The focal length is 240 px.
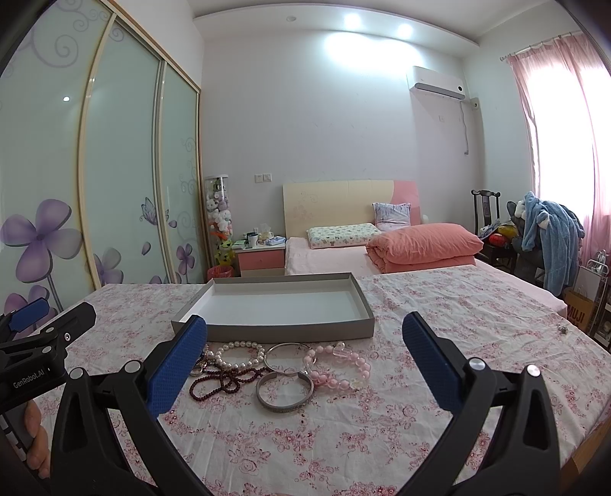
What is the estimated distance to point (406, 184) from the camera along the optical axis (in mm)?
2348

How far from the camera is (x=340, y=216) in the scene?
7.777ft

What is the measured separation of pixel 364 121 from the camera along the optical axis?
7.341 feet

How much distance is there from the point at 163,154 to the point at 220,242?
1047mm

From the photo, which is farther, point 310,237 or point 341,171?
point 341,171

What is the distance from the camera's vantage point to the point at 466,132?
2279 millimetres

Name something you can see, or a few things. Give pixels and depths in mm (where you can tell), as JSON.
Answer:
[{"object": "wardrobe", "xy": [115, 172], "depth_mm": 974}, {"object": "bed", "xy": [337, 259], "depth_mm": 1698}, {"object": "grey shallow box", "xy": [290, 332], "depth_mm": 322}, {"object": "thin silver ring bangle", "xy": [286, 357]}, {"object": "white pearl bracelet", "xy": [239, 353]}, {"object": "dark red bead string", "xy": [222, 382]}]

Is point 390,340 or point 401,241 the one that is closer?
point 390,340

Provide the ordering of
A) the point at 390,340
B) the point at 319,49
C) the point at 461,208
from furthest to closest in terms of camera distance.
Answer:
the point at 461,208 → the point at 319,49 → the point at 390,340

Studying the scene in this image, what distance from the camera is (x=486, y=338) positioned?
0.262 metres

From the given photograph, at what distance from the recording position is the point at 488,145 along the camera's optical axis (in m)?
2.113

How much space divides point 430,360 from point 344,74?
285.5 centimetres

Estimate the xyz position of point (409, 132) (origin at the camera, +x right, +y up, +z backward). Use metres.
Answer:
(1.201, 1.325, -2.276)

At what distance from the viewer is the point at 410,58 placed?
2.031 meters

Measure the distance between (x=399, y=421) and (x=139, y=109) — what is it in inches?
74.68

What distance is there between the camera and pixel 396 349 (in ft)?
0.951

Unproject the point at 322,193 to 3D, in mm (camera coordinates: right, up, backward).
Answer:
(171, 548, -2327)

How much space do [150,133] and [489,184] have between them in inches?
143.25
